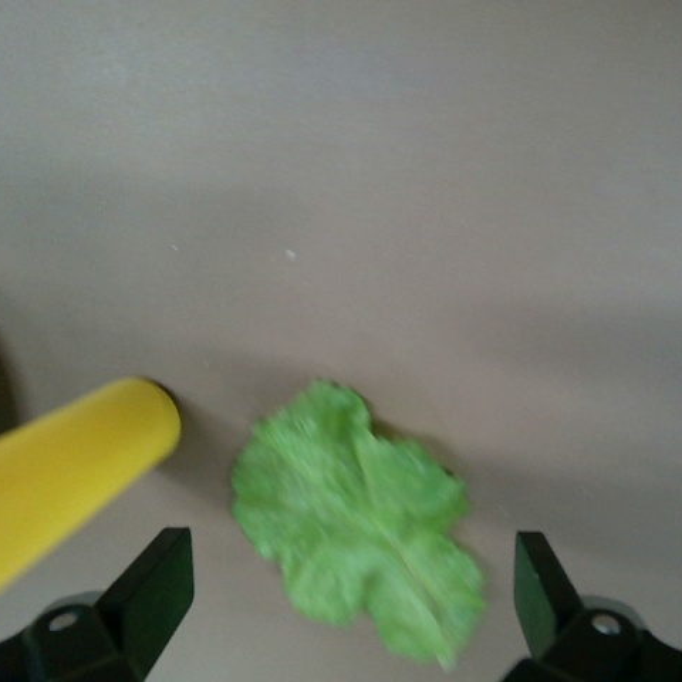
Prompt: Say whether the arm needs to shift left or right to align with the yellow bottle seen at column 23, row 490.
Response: left

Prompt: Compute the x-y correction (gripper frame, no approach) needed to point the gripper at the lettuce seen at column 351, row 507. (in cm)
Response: 1.0 left, 3.8 down

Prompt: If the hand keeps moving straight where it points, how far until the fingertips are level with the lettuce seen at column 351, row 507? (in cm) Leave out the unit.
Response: 11.4

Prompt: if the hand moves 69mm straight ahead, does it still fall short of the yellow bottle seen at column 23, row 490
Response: No

